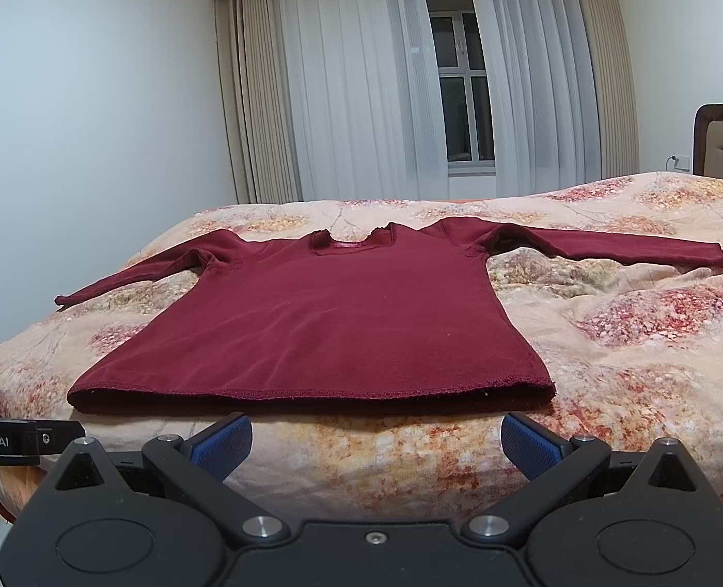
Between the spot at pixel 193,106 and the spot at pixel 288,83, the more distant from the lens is the spot at pixel 288,83.
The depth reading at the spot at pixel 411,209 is 860 mm.
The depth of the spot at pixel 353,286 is 472 mm.
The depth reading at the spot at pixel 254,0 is 2360 mm.
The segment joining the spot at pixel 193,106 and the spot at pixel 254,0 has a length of 1093 mm.
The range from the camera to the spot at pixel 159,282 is 580 mm.
